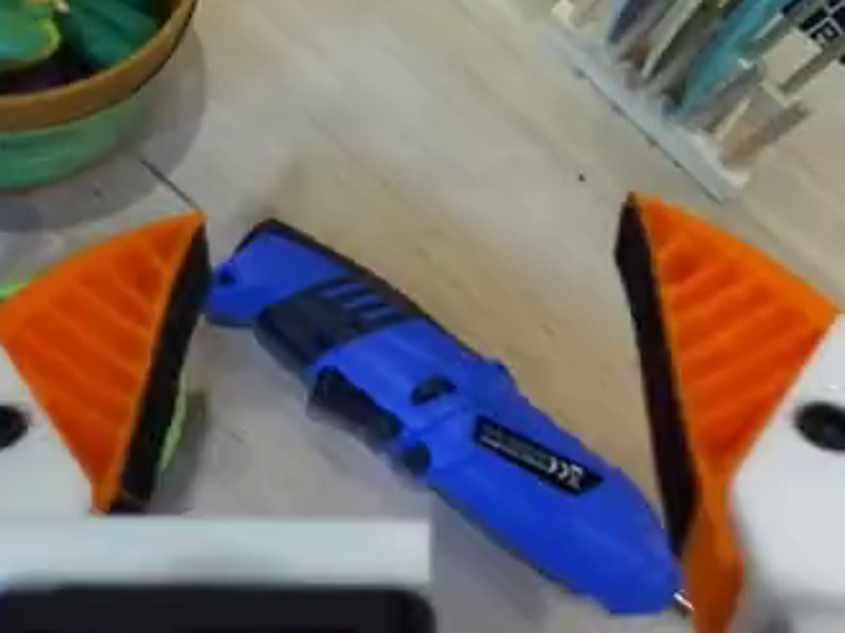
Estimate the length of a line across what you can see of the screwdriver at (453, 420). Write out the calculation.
True size ≈ 5.1 cm
Endpoints: (412, 476), (496, 363)
Apparent size = √((496 − 412)² + (476 − 363)²) = 141 px
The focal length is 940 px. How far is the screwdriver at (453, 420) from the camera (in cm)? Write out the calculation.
Distance = focal length × true size / apparent size = 940 × 5.1 / 141 = 34.0 cm
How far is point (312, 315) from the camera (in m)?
0.338
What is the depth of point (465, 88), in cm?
44.5
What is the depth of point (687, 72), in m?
0.431
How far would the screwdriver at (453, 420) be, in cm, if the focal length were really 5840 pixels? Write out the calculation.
Distance = focal length × true size / apparent size = 5840 × 5.1 / 141 = 211.2 cm
